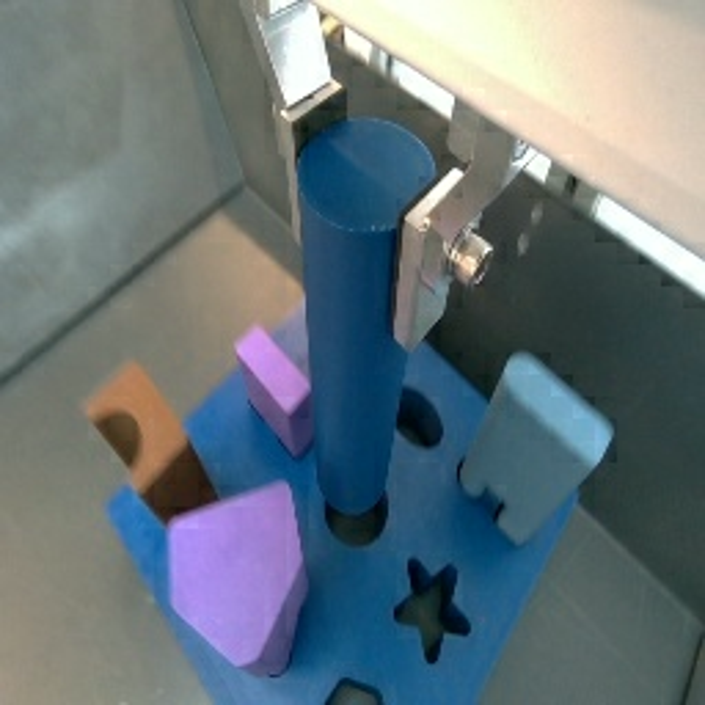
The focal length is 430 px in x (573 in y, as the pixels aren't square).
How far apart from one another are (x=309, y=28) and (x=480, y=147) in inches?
2.30

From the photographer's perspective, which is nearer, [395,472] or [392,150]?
[392,150]

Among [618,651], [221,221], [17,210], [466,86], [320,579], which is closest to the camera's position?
[466,86]

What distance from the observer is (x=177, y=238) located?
456 millimetres

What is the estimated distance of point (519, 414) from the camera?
21.2 cm

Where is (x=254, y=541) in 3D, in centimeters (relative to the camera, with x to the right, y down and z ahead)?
(-3.7, 5.8, 17.7)

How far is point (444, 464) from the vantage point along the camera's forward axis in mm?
299

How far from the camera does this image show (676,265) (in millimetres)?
258

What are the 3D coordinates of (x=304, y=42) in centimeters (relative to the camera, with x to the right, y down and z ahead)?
(-1.2, -6.7, 12.2)

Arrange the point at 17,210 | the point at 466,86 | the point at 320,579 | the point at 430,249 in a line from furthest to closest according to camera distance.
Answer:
1. the point at 17,210
2. the point at 320,579
3. the point at 430,249
4. the point at 466,86

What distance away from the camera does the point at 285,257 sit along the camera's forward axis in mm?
445

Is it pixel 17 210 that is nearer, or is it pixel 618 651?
pixel 618 651

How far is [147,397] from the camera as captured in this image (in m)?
0.205

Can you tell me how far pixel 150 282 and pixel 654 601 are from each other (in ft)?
1.561

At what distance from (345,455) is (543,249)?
0.188m

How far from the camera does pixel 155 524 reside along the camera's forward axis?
281 millimetres

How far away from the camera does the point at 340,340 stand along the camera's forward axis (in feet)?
0.457

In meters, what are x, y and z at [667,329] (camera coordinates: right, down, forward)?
(0.191, -0.010, 0.252)

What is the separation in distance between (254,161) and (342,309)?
0.376m

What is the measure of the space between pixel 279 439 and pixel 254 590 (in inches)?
5.51

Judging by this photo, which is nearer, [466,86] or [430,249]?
[466,86]

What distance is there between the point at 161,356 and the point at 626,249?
367 mm

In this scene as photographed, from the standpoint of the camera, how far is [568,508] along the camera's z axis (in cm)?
28.5
